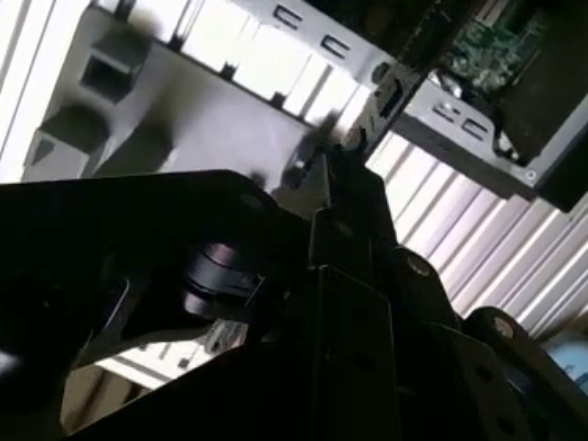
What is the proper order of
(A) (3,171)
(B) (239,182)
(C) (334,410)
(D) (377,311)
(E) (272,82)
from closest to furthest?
(C) (334,410), (D) (377,311), (B) (239,182), (E) (272,82), (A) (3,171)

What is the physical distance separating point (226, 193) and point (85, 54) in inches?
12.61

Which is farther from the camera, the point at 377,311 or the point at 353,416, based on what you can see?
the point at 377,311

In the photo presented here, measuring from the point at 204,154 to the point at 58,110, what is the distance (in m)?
0.11

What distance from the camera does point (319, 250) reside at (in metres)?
0.10

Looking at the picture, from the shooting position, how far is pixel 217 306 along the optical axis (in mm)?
106

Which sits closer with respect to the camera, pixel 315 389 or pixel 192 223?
pixel 315 389

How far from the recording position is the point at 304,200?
0.13 meters

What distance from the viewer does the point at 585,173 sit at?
0.872 ft

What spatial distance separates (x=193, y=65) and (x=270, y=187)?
103 mm

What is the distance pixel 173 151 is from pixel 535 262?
11.43 inches

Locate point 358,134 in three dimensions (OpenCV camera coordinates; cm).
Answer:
(1.7, -2.3, 16.3)

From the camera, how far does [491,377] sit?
87 mm

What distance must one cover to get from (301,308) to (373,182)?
0.208 ft

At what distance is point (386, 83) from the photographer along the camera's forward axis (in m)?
0.16

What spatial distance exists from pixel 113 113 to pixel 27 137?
7.4 centimetres

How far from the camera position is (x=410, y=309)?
0.11 m

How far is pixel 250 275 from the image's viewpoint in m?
0.11

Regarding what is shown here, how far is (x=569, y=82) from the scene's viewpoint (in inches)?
11.51

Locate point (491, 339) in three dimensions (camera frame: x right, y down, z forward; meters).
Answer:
(0.035, 0.021, 0.107)

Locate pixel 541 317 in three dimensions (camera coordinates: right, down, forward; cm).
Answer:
(20.5, 8.0, 50.1)

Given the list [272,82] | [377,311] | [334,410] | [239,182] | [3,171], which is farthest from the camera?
[3,171]
